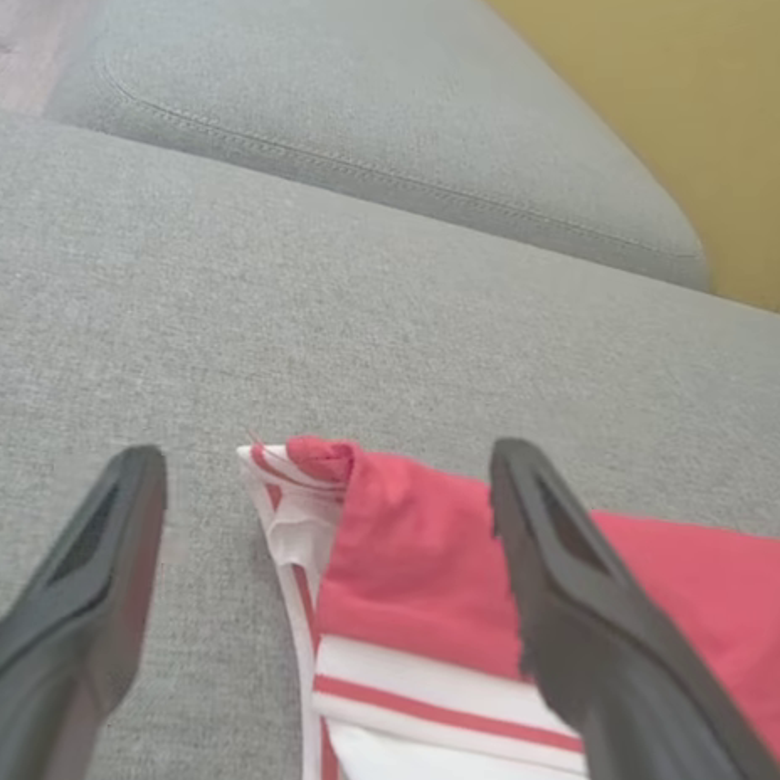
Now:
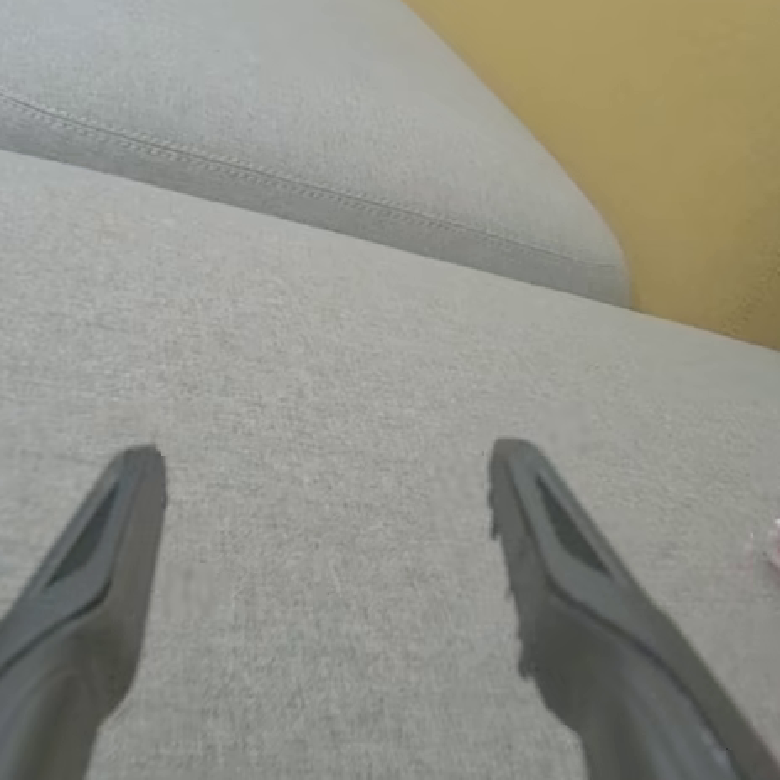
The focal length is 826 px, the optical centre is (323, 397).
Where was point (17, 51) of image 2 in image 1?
[146, 59]
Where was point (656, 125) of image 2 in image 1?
[737, 123]
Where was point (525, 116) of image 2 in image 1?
[608, 117]
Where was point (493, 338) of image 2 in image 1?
[572, 305]
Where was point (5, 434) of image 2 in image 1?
[179, 354]
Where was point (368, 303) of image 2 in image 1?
[462, 272]
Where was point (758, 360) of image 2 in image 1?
out of view
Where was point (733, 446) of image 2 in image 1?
out of view
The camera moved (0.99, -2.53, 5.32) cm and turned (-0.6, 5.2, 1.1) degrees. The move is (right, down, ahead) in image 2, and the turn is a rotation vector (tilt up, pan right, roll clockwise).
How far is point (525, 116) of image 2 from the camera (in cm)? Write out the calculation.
Same point in image 1: (608, 117)
Lens distortion: small
With the camera's turn undone = (608, 117) rotated by (0.6, -5.2, -1.1) degrees = (522, 110)
Parallax in y = 110 - 116 = -6 px, too small to triangulate
Depth by eye: about 95.5 cm
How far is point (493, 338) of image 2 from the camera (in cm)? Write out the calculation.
Same point in image 1: (572, 305)
Lens distortion: small
With the camera's turn undone = (572, 305) rotated by (0.6, -5.2, -1.1) degrees = (491, 294)
Parallax in y = 294 - 338 = -44 px
Pixels from centre = 294 - 397 = -103 px
Depth = (focal length * move down - pixels from centre * move ahead) / parallax = (826 * (-2.53) - (-103) * 5.32) / (-44) = (-2089.78 - (-547.96)) / (-44) = -1541.82 / (-44) = 35.0 cm
